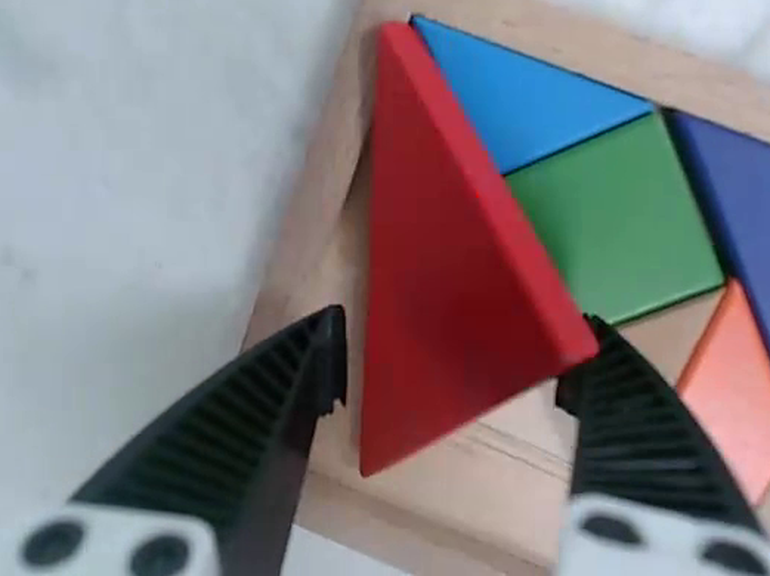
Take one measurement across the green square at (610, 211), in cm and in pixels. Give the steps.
Physical size ≈ 3.5 cm
Edge pixels: (582, 144), (653, 310)
Size in the image = √((653 − 582)² + (310 − 144)²) = 181 px
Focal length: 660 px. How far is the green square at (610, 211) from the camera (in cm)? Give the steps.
Distance from the camera = focal length × physical size ÷ size in the image = 660 × 3.5 ÷ 181 = 12.8 cm
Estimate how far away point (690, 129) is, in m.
0.12
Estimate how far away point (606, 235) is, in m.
0.13
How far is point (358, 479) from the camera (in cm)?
15.0
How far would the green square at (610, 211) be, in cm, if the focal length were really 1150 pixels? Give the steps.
Distance from the camera = focal length × physical size ÷ size in the image = 1150 × 3.5 ÷ 181 = 22.2 cm
